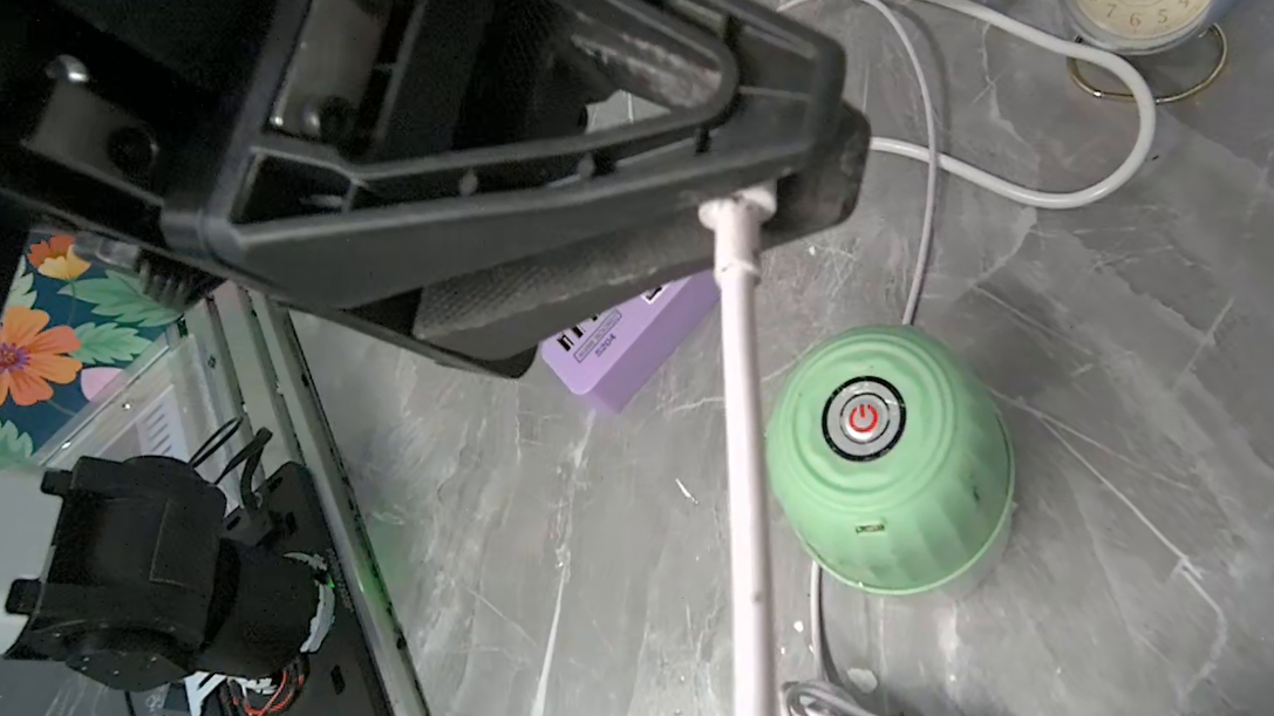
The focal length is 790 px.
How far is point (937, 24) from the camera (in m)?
0.490
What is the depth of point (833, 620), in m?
0.359
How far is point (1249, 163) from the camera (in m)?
0.376
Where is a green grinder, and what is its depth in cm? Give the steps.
Pixel: (884, 444)
Edges: (787, 515), (995, 407)
Apparent size = √((995 − 787)² + (515 − 407)²) = 234 px
Physical size ≈ 8.0 cm
Distance = focal length × physical size ÷ apparent size = 790 × 8.0 ÷ 234 = 27.0 cm
